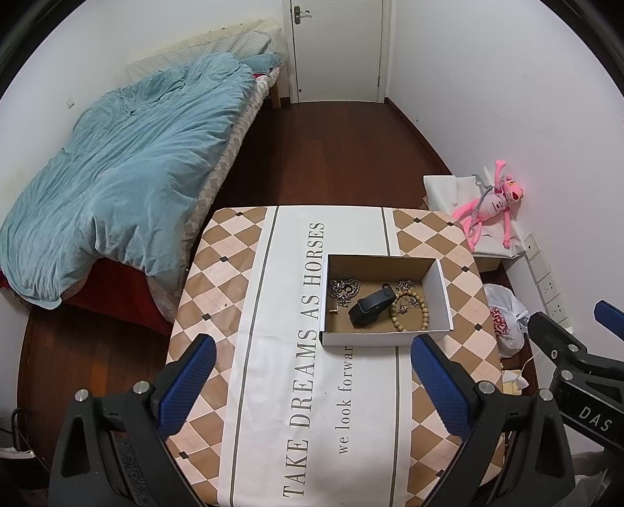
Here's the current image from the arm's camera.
The spot at pixel [369, 160] appears at a camera distance of 55.9 in.
The spot at pixel [394, 431] appears at a camera distance of 10.4 in.
The spot at pixel [378, 75] appears at a camera distance of 72.5 in.
